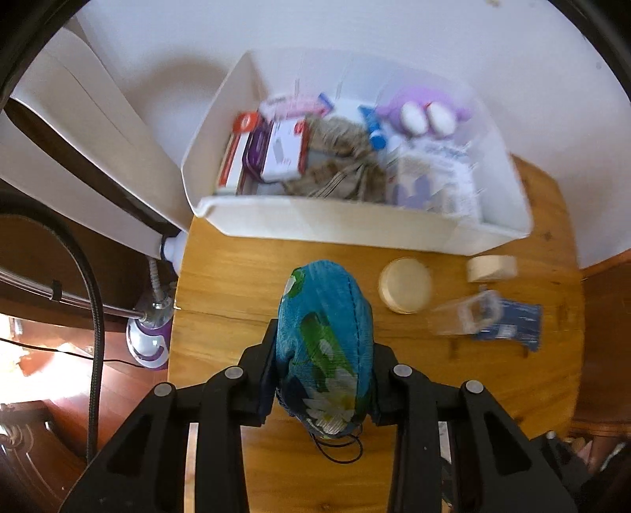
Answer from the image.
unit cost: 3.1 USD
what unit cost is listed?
3.1 USD
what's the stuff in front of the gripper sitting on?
It's all on a light brown wooden surface up against a white wall.
Judging from the image, how far is the spot at 271,278 from the blue floral drawstring pouch seen at 325,347 in inches?
About 7.7 inches.
Find the depth of the spot at 506,376. Report lengths in inches.
About 8.4 inches.
Report the depth value at the blue floral drawstring pouch seen at 325,347. Report lengths in inches.
About 3.1 inches.
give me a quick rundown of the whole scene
Black gripper jaws are closed around a blue pouch with a flower and leaf print. Behind it is a white bin holding small boxes, cloth and a purple plush-looking item, and to the right are a round wooden piece, a pale block, a clear plastic container and a blue packet. A wooden floor and some cables show on the left.
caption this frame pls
A black gripper holds a blue floral pouch over a wooden surface, with a white bin of assorted items behind it.
